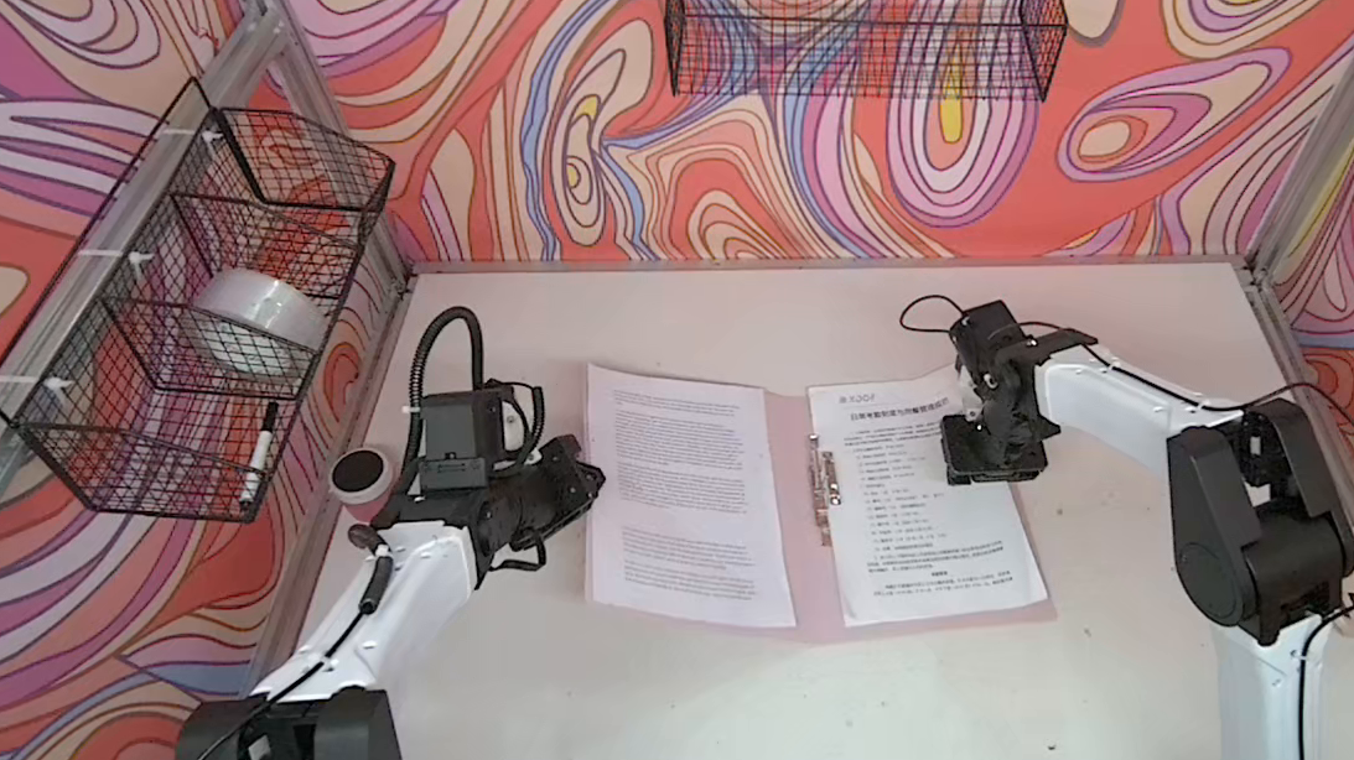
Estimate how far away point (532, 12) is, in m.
1.005
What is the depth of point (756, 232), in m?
1.249
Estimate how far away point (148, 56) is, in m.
0.804
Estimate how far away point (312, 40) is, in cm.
100.9
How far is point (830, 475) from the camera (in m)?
1.012
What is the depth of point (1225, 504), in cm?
56.5
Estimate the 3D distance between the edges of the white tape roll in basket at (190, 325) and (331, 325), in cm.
9.9
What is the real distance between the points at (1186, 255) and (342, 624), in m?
1.170
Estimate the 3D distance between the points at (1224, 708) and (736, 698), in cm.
43.4
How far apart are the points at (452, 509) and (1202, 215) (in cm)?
104.6
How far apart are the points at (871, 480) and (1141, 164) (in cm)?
56.0
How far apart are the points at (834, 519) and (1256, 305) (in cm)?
68.4
